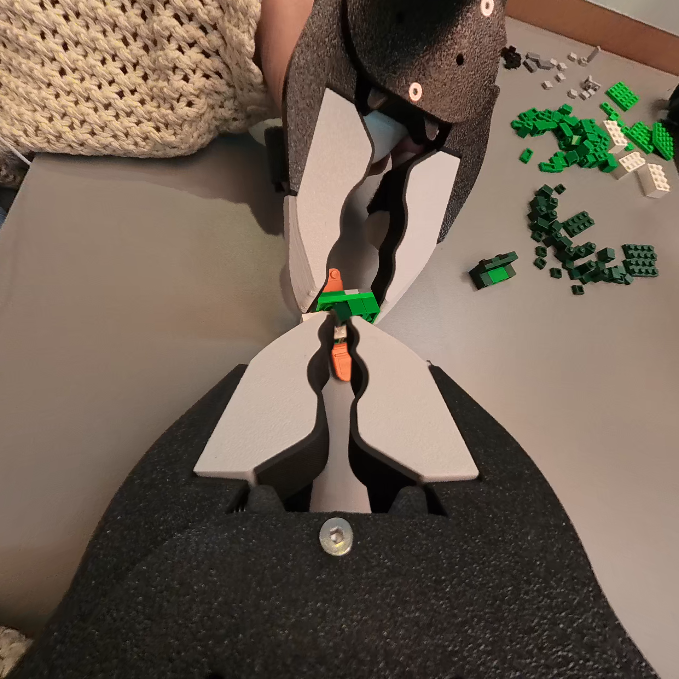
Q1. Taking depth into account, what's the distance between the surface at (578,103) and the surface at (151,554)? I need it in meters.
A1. A straight line from the surface at (578,103) to the surface at (151,554) would be 0.493 m long.

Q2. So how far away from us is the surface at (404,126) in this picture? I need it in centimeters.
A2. Relative to the camera, the surface at (404,126) sits at a depth of 14.1 cm.

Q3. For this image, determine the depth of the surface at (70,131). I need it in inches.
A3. In this image, the depth of the surface at (70,131) is roughly 6.4 in.

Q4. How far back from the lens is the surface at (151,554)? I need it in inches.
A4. The camera is separated from the surface at (151,554) by 2.0 in.

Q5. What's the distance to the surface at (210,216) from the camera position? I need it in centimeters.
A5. In this image, the depth of the surface at (210,216) is roughly 18.9 cm.

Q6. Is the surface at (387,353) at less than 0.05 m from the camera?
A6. Nope

